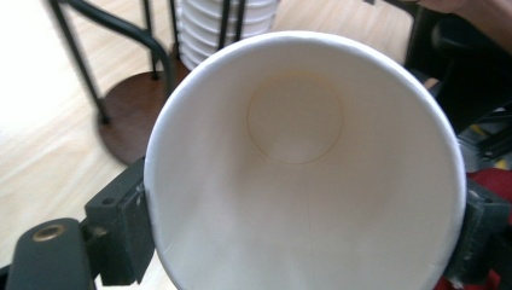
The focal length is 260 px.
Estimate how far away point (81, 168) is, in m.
0.202
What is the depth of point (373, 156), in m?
0.094
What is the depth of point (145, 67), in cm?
27.2
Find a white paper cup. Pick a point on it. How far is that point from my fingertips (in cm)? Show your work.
Where the fingertips would meet: pixel (278, 162), depth ≈ 11.4 cm
White paper cup: pixel (304, 183), depth ≈ 13.4 cm
Forward = object depth - fingertip depth = 13.4 - 11.4 = 2.0 cm
Right of the fingertips ≈ 1.5 cm
Down from the fingertips ≈ 1.2 cm
Distance = √(forward² + right² + down²) = √(2.0² + 1.5² + 1.2²) = 2.8 cm
